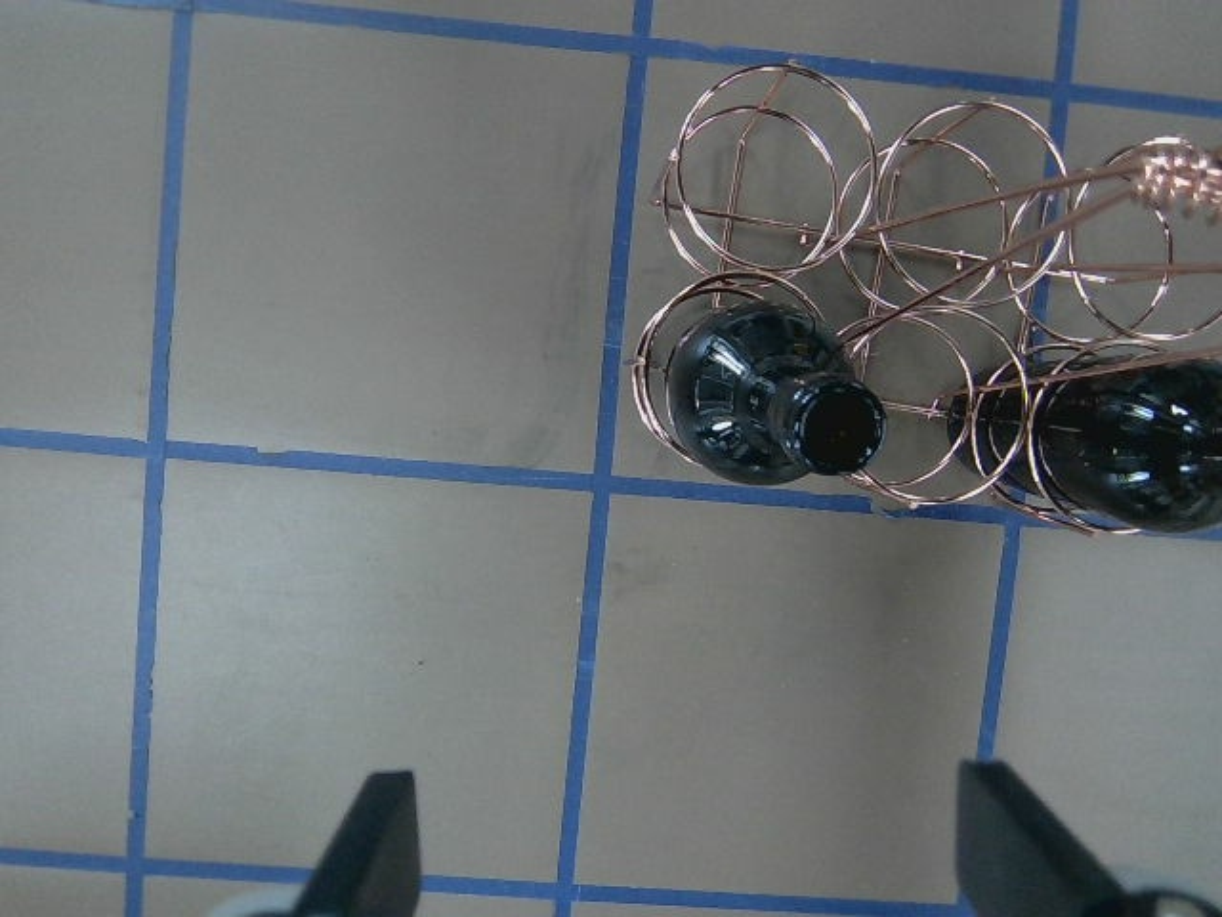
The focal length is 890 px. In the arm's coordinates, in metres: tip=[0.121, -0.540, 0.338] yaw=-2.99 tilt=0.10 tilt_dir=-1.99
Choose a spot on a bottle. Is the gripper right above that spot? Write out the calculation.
Bottle: pixel (736, 363)
Spot straight below the gripper: (610, 555)
Gap right in the picture ~ 0.040 m
Gap up in the picture ~ 0.089 m
Picture right, in the arm's axes = (cos(yaw), sin(yaw)) = (cos(-2.99), sin(-2.99)) = (-0.989, -0.151)
Picture up, in the arm's axes = (-sin(yaw), cos(yaw)) = (0.151, -0.989)
Move = gap right * picture right + gap up * picture up = 0.040 * (-0.989, -0.151) + 0.089 * (0.151, -0.989) = (-0.026, -0.094) m
Goal = tip + move = (0.121, -0.540) + (-0.026, -0.094) = (0.095, -0.634) m
Distance to move = sqrt((-0.026)**2 + (-0.094)**2) = 0.098 m
Lined up (within 0.02 m)? 0.098 >= 0.02, so no
